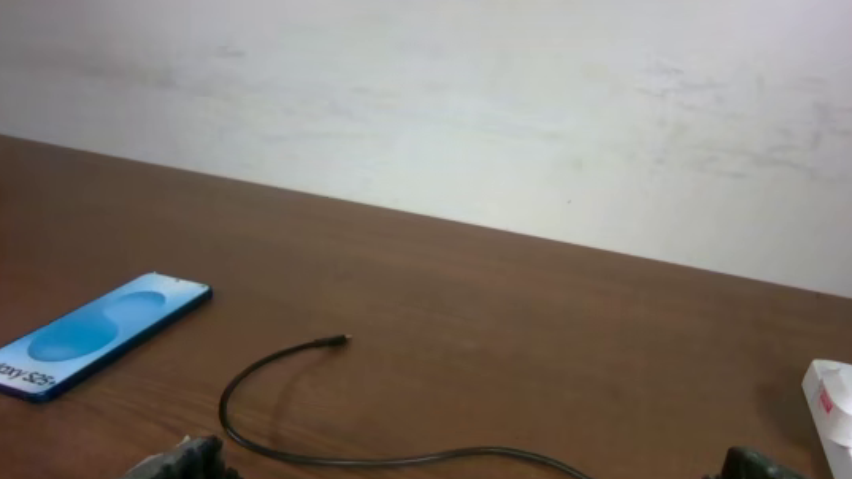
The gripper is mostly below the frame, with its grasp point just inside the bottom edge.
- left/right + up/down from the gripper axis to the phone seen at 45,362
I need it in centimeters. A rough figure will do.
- left 31 centimeters, down 13 centimeters
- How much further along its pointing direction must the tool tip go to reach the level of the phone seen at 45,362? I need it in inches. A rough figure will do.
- 9 inches
